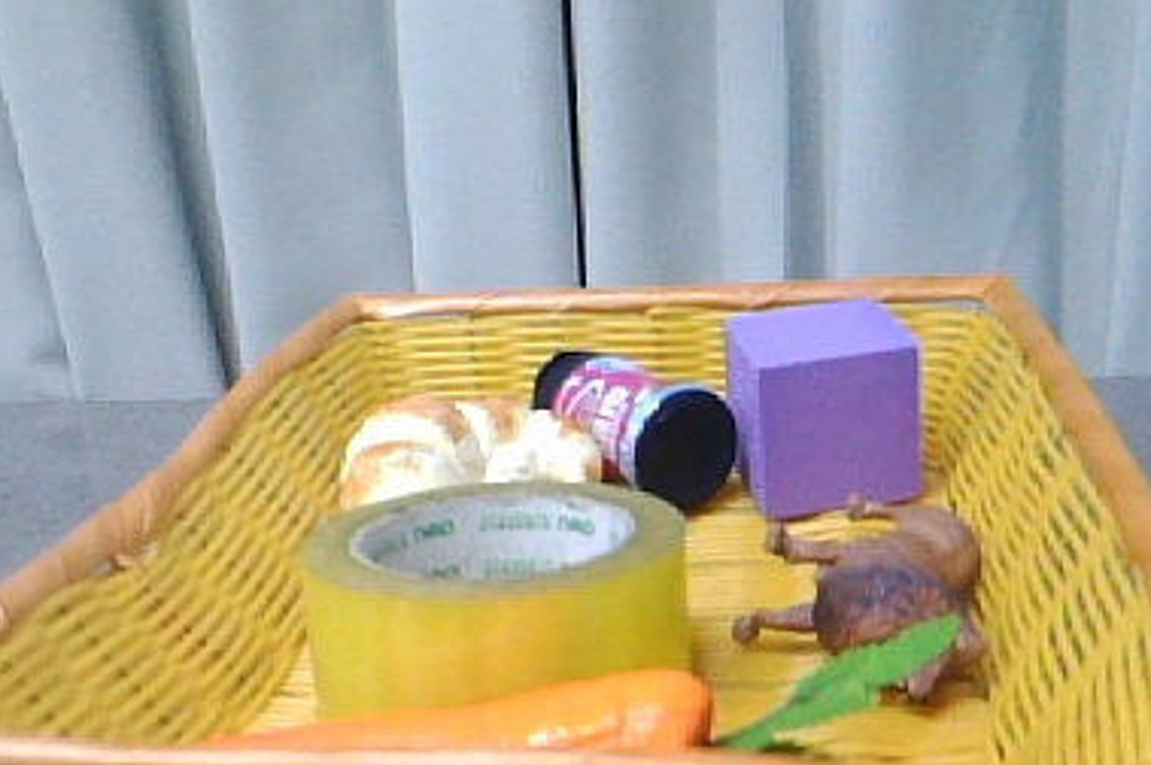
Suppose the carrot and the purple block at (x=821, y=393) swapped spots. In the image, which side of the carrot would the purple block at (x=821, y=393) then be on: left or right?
left
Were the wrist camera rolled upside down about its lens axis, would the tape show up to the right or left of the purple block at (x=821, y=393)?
right
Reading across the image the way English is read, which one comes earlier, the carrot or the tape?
the tape
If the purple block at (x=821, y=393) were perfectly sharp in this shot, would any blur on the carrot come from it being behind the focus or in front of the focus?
in front of the focus
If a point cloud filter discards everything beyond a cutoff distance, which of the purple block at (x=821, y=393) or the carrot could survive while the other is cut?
the carrot
